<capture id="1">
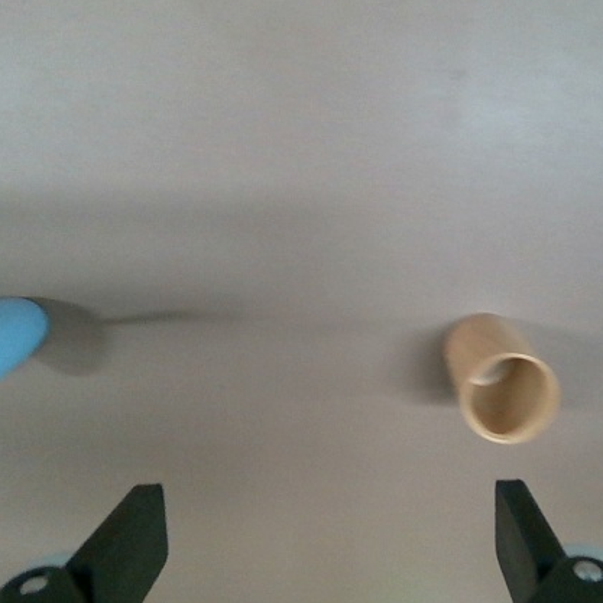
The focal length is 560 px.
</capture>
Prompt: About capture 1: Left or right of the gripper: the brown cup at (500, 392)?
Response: right

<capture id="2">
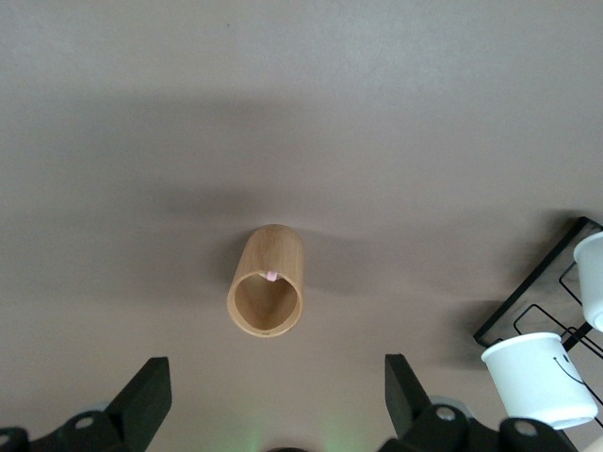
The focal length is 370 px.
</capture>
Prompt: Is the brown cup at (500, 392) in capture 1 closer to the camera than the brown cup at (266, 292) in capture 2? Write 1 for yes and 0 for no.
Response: 0

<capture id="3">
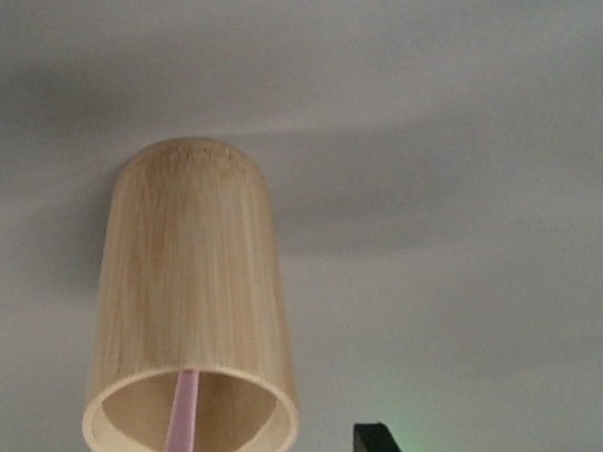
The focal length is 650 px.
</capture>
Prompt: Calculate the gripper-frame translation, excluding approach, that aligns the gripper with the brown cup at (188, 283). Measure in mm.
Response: right 4, up 21

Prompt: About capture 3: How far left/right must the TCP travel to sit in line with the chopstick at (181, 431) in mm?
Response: right 3

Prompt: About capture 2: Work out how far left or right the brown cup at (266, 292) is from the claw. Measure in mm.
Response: left 33

